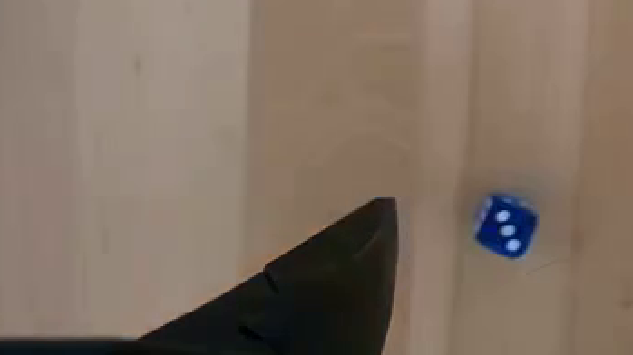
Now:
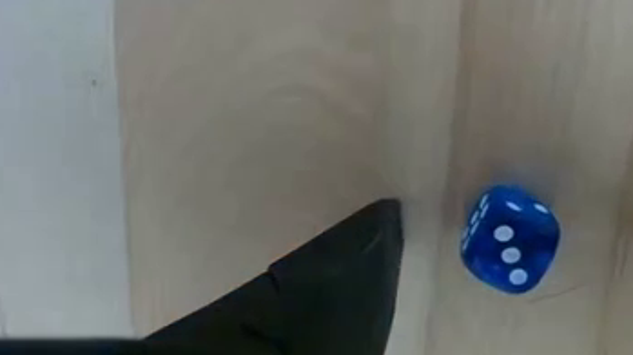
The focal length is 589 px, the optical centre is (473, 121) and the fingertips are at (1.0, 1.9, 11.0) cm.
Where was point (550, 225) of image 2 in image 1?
[532, 212]
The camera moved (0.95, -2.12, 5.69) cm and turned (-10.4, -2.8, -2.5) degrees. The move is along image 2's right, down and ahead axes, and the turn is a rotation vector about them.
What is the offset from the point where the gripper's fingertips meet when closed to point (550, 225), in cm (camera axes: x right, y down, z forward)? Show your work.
Match in image 1: (532, 212)
Lens distortion: small
Corrected for the turn = (532, 212) rotated by (10.4, 2.8, 2.5) degrees = (559, 108)
Disparity in y = 108 - 225 = -117 px
Pixels from centre = 108 - 121 = -13 px
Depth = (focal length * move down - pixels from centre * move ahead) / disparity = (589 * (-2.12) - (-13) * 5.69) / (-117) = (-1248.68 - (-73.97)) / (-117) = -1174.71 / (-117) = 10.0 cm
Right of the camera = (x - centre x) * depth / focal length = (550 - 473) * 10.0 / 589 = 1.3 cm
Down from the camera = (y - centre y) * depth / focal length = (225 - 121) * 10.0 / 589 = 1.8 cm
Offset = (right, down, depth) - fingertips = (1.3, 1.8, 10.0) - (1.0, 1.9, 11.0) = (0.3, -0.1, -1.0) cm
Between the fingers? yes
